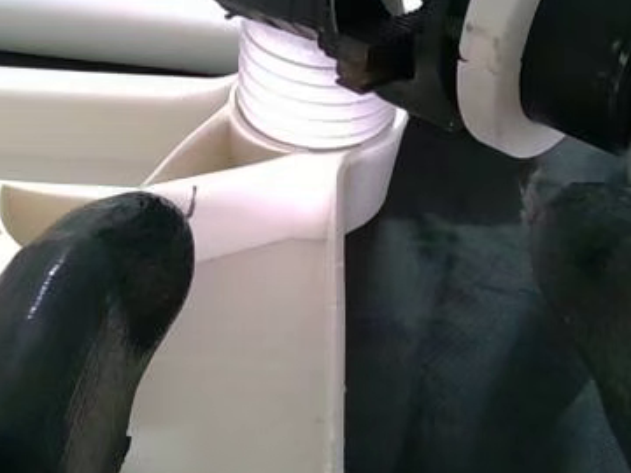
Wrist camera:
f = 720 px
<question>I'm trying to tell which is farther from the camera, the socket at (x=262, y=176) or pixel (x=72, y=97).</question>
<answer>Pixel (x=72, y=97)</answer>
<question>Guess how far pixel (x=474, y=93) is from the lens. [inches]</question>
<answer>5.4 in</answer>
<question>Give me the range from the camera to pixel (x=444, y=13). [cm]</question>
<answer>13.8 cm</answer>
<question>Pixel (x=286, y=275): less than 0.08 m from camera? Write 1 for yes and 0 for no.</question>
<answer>0</answer>
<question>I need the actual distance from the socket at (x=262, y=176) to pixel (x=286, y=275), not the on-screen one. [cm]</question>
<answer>2.8 cm</answer>
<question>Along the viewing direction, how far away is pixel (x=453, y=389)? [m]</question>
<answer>0.201 m</answer>
